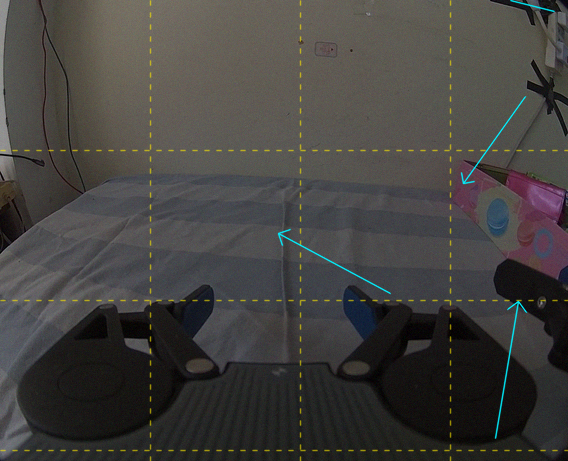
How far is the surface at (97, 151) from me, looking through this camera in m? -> I'd estimate 0.450 meters.
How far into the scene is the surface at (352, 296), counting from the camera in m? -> I'd say 0.122 meters.
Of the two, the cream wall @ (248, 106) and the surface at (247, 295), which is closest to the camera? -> Going with the surface at (247, 295).
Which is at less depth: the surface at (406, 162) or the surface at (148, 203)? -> The surface at (148, 203) is closer to the camera.
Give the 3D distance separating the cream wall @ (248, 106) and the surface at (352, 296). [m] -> I get 0.363 meters.
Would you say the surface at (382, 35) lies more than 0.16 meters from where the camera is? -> Yes
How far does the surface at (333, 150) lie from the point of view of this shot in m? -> I'd estimate 0.412 meters.
